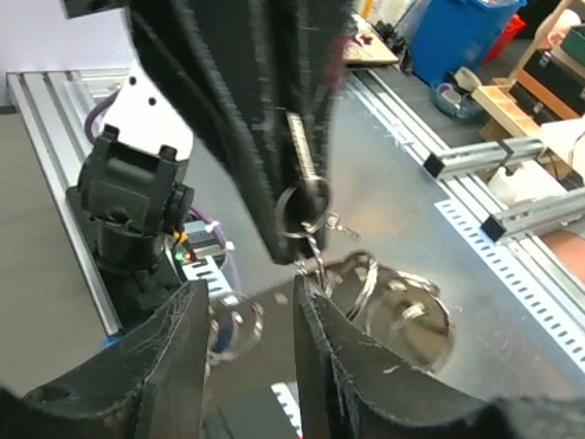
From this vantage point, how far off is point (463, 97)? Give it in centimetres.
276

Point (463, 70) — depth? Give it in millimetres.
2774

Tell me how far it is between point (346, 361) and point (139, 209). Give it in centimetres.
35

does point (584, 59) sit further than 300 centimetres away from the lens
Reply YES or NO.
NO

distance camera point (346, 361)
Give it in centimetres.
9

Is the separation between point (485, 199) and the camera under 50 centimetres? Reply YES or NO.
NO

